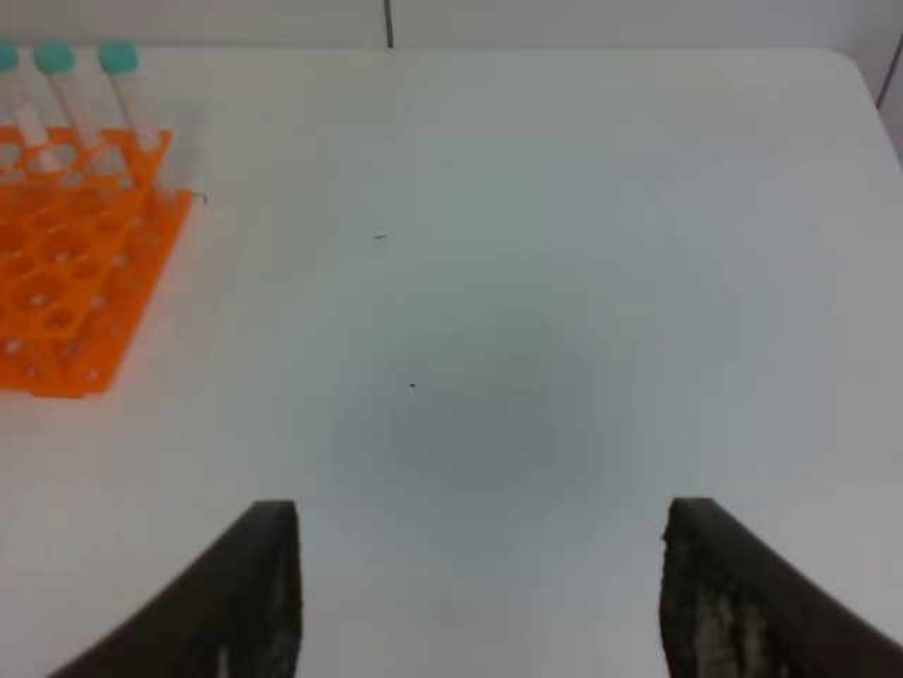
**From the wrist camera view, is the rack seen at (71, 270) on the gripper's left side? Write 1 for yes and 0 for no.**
1

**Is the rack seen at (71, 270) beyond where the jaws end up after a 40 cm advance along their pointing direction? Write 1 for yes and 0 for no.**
0

